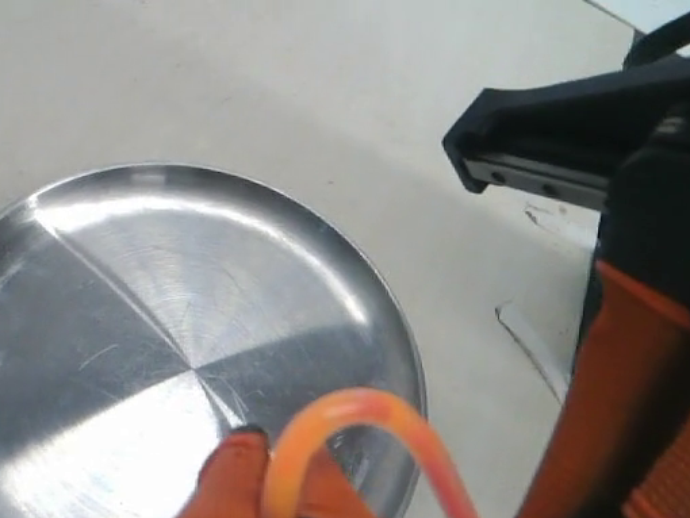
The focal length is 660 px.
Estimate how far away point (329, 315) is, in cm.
38.7
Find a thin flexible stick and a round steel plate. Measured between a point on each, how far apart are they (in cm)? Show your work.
Thin flexible stick: at (318, 429), depth ≈ 10.7 cm
Round steel plate: at (144, 310), depth ≈ 35.9 cm
Difference across the image ≈ 7.7 cm
Depth difference = 35.9 − 10.7 = 25.2 cm
Distance = √(difference across the image² + depth difference²) = √(7.7² + 25.2²) = 26.4 cm
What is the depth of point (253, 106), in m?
0.458
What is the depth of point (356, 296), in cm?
39.5
